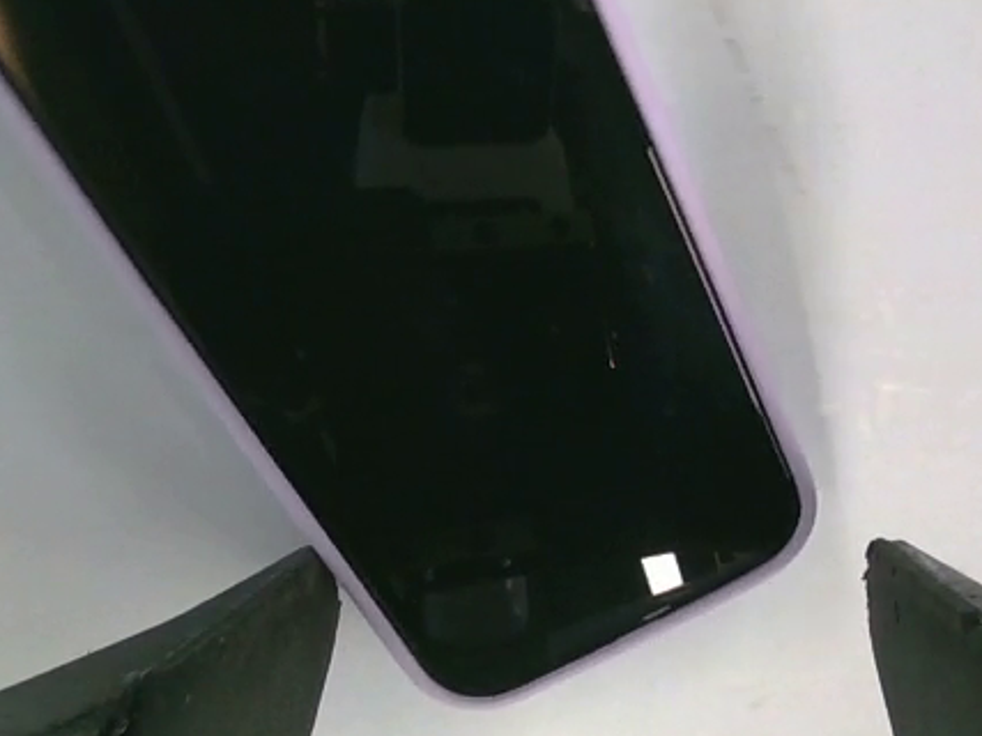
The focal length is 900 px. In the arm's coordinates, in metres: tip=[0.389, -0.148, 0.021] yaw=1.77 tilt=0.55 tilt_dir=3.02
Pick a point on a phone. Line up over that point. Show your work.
Phone: at (364, 136)
Where the gripper would land: (598, 563)
Gap right in the picture ≈ -0.031 m
Gap up in the picture ≈ 0.069 m
Picture right, in the arm's axes = (cos(yaw), sin(yaw)) = (cos(1.77), sin(1.77)) = (-0.198, 0.980)
Picture up, in the arm's axes = (-sin(yaw), cos(yaw)) = (-0.980, -0.198)
Move = gap right × picture right + gap up × picture up = -0.031 × (-0.198, 0.980) + 0.069 × (-0.980, -0.198) = (-0.061, -0.044) m
Target = tip + move = (0.389, -0.148) + (-0.061, -0.044) = (0.328, -0.192) m
Distance to move = √((-0.061)² + (-0.044)²) = 0.075 m
Lined up before moving (within 0.02 m)? 0.075 ≥ 0.02, so no
